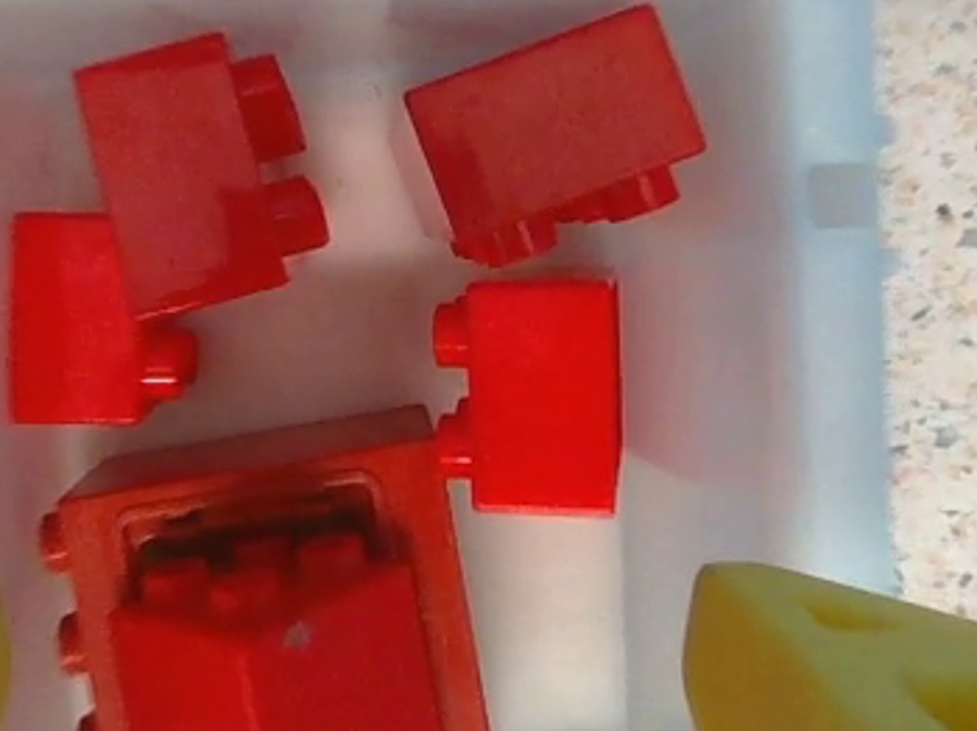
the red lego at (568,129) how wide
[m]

0.031 meters.

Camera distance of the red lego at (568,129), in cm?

12.9 centimeters.

